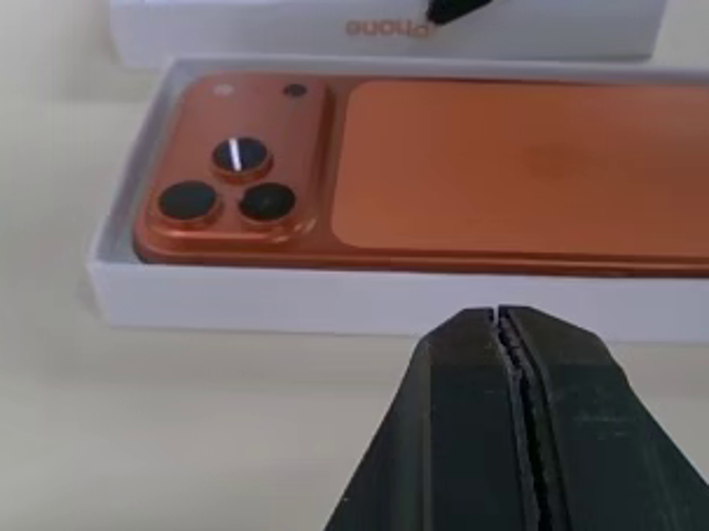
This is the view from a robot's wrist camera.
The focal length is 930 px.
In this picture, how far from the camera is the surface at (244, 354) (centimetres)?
About 21.6 cm
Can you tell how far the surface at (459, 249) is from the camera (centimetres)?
About 21.4 cm
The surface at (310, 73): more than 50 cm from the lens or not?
No
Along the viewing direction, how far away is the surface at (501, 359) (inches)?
About 3.1 in
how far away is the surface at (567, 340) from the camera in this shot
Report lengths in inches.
About 3.2 in
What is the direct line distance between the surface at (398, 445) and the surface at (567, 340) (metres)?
About 0.019 m
